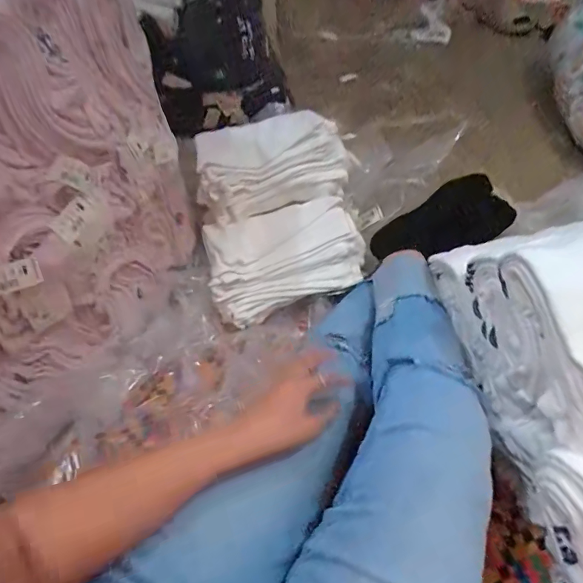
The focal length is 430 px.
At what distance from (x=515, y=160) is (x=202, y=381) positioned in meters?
0.95

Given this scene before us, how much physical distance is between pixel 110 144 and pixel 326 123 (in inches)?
14.46

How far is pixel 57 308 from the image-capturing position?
21.28 inches

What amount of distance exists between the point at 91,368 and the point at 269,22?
1016 mm

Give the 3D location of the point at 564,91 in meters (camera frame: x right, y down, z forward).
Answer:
(0.667, -0.488, 1.046)

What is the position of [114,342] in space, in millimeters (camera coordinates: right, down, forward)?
(-257, 73, 622)

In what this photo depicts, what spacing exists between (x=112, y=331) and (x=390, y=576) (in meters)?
0.47

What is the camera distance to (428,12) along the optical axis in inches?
60.32

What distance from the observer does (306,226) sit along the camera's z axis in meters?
0.70

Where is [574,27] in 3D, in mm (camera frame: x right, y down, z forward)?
(730, -681, 1106)

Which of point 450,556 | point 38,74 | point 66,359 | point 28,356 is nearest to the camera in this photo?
point 450,556

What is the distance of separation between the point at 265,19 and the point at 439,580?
1.21 metres

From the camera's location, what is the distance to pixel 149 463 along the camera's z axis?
38.2 cm

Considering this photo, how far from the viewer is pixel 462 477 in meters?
0.38

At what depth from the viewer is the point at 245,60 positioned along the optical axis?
1058 millimetres

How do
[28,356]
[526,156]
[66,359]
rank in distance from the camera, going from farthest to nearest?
[526,156]
[66,359]
[28,356]

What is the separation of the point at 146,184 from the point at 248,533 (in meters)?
0.47

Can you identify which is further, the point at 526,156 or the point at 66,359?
the point at 526,156

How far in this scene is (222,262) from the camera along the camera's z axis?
673 millimetres

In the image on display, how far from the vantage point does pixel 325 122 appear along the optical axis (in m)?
0.72

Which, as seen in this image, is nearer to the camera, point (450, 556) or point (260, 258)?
point (450, 556)

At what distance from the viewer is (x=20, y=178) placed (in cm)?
47.1

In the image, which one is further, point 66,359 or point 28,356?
point 66,359
